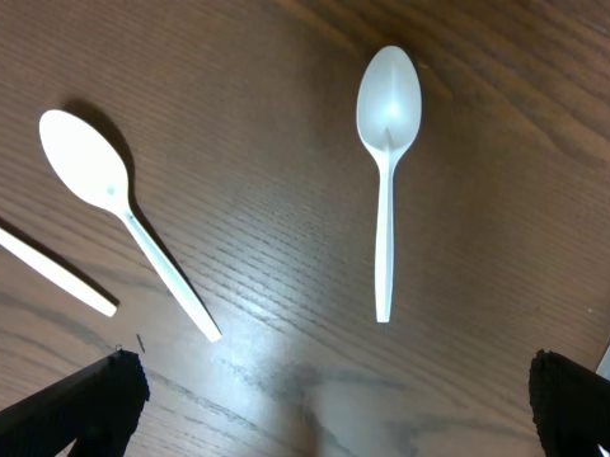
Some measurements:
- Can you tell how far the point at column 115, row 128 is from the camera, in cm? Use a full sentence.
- In camera coordinates, the point at column 115, row 128 has a depth of 25.8 cm.
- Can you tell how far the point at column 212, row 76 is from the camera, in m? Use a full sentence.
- Measured from the camera, the point at column 212, row 76 is 0.249 m away.
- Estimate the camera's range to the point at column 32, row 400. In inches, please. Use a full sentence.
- The z-distance from the camera to the point at column 32, row 400 is 2.9 in.
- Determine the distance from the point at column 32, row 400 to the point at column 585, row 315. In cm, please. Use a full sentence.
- As the crow flies, the point at column 32, row 400 to the point at column 585, row 315 is 30.4 cm.
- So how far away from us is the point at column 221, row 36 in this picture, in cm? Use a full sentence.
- Looking through the camera, the point at column 221, row 36 is about 24.5 cm away.
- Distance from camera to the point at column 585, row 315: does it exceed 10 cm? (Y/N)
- Y.
